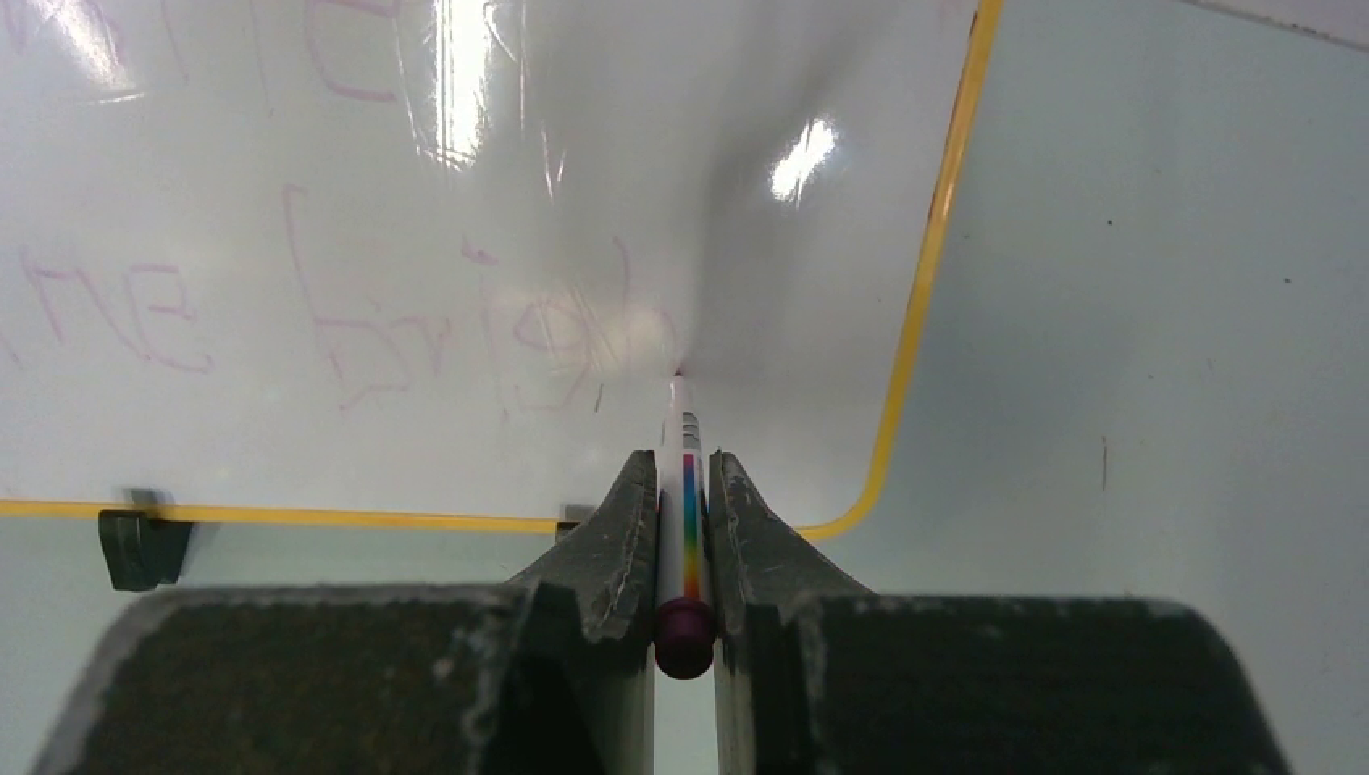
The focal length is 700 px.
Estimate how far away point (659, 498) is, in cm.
12.6
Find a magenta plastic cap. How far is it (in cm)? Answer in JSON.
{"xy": [686, 630], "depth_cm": 8.9}
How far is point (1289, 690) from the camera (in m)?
0.284
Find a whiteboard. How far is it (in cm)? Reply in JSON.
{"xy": [391, 225], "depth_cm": 20.5}
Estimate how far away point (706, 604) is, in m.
0.093
